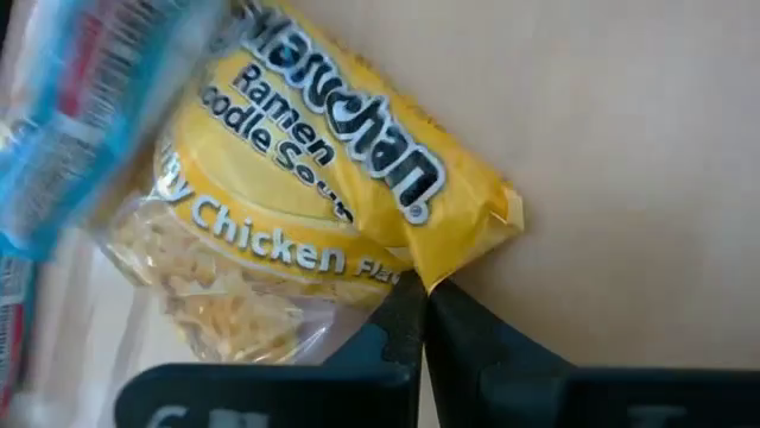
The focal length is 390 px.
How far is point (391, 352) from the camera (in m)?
0.06
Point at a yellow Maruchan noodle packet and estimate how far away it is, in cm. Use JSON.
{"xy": [315, 194], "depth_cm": 11.1}
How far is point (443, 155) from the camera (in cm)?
10.1
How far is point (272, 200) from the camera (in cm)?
11.3
